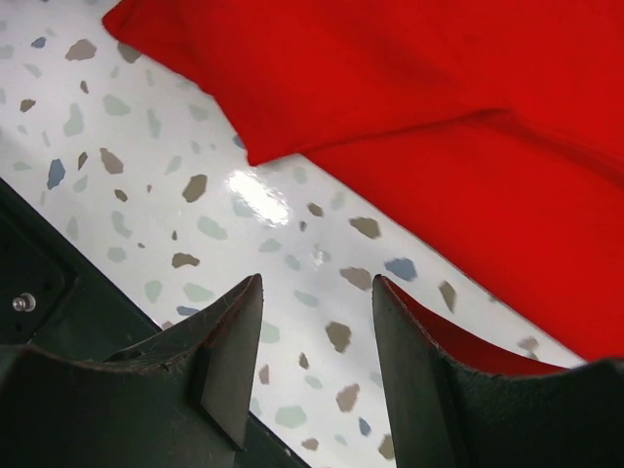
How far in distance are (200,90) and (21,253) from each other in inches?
6.52

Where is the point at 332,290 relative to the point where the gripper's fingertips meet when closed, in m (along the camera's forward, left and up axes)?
(0.083, -0.009, -0.012)

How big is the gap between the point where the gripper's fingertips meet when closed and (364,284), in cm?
8.5

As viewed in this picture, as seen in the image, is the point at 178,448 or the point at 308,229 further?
the point at 308,229

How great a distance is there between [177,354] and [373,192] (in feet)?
0.538

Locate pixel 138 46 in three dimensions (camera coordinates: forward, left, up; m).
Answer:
(0.225, 0.108, 0.115)

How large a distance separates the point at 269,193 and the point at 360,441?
0.543ft

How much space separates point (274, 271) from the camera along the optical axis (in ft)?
0.781

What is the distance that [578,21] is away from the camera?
19.2 cm

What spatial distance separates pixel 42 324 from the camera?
26.4 centimetres

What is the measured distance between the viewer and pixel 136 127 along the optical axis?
243 mm

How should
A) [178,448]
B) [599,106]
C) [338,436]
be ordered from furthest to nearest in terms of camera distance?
[338,436] → [599,106] → [178,448]

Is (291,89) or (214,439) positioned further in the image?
(291,89)

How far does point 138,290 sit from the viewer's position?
256mm

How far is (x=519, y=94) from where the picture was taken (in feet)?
0.656

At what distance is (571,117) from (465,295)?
0.109 meters

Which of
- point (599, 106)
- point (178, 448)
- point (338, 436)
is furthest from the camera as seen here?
point (338, 436)

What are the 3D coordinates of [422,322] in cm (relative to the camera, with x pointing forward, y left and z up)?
(9.7, -2.6, -2.1)

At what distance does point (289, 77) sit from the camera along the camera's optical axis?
8.53 inches

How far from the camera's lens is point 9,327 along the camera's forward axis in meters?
0.266

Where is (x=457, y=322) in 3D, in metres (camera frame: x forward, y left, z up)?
(0.222, -0.080, -0.048)

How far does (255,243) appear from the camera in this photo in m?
0.238

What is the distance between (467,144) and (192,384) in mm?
189

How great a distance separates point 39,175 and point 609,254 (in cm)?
35.4

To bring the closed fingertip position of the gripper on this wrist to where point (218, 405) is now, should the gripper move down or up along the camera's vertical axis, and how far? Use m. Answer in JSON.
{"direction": "down", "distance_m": 0.020}

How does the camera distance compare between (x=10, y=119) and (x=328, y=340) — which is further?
(x=10, y=119)

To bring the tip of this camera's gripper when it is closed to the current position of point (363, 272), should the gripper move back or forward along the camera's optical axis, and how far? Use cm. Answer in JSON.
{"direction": "forward", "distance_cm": 7.9}
